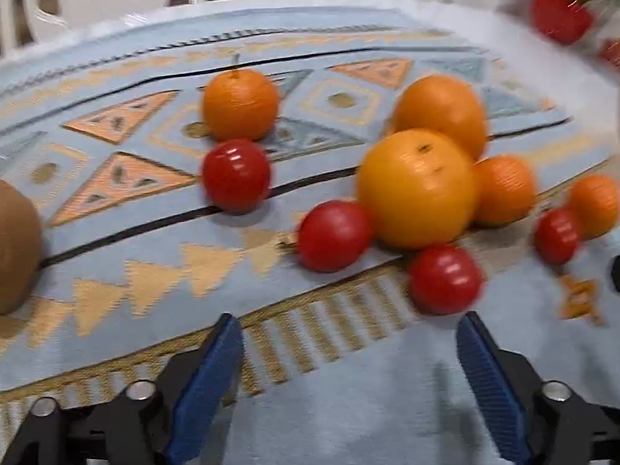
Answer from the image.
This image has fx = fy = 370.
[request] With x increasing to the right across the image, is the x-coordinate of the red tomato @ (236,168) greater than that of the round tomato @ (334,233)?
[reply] no
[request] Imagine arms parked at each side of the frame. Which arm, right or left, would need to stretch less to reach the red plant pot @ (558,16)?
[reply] right
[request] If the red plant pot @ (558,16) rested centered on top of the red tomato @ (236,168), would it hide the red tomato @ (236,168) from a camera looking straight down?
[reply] yes
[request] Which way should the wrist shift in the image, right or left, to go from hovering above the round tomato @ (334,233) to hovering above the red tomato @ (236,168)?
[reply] left
